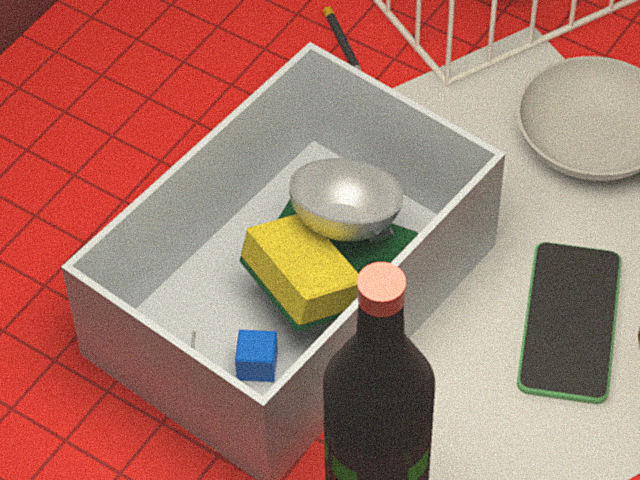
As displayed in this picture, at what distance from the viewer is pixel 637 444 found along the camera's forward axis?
1333 millimetres

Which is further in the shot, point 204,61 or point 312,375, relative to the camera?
point 204,61

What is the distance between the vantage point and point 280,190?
4.890ft

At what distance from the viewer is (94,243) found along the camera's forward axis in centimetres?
131.0

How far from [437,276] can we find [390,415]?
10.72 inches

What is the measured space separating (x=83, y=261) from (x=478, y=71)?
455 millimetres

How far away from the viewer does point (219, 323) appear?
1405 mm

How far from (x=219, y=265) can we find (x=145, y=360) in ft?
0.520

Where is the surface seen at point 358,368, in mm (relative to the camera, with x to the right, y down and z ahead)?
(25, 83, 1110)

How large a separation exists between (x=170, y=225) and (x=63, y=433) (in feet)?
0.617

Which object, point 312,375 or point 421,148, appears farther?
point 421,148

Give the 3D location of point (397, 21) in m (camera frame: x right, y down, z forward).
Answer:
(0.073, -0.206, 1.608)

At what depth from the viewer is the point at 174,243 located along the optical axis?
1412mm

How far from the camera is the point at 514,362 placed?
138.1 centimetres

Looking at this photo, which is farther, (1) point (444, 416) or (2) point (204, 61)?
(2) point (204, 61)

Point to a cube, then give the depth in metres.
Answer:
[256, 355], 1.349 metres

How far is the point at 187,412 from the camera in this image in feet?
4.336

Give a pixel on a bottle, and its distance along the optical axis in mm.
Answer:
(378, 390), 1112 mm

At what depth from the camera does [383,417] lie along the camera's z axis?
1.122m
